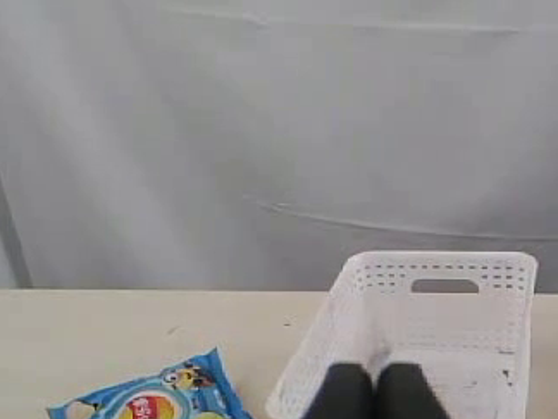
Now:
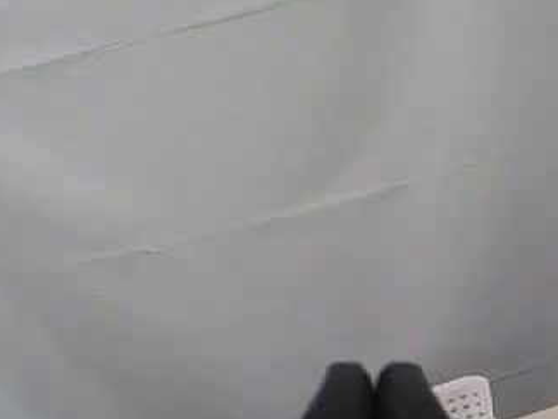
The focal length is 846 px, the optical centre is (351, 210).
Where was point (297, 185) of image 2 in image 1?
[412, 0]
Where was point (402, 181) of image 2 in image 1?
[516, 28]
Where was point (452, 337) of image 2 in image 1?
[512, 190]
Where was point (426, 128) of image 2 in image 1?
out of view
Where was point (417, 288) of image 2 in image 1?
[495, 136]
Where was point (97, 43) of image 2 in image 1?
out of view
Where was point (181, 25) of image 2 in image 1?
out of view
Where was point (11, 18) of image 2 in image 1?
out of view
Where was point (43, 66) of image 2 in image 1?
out of view
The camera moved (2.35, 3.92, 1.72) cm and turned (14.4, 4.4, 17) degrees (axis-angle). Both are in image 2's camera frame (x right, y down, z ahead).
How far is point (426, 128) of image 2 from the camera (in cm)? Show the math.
Match in image 1: out of view, so can't triangulate
Depth ≈ 102.0 cm
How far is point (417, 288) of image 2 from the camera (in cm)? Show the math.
Match in image 1: (495, 136)
Lens distortion: small
Without the rotation = (495, 136) rotated by (-14.4, -4.4, -17) degrees = (434, 317)
Disparity in y = 317 - 288 = 29 px
Pixels from centre = 317 - 210 = 107 px
Depth = (focal length * move down - pixels from centre * move ahead) / disparity = (846 * 3.92 - 107 * 1.72) / 29 = (3316.32 - 184.04) / 29 = 3132.28 / 29 = 108.0 cm
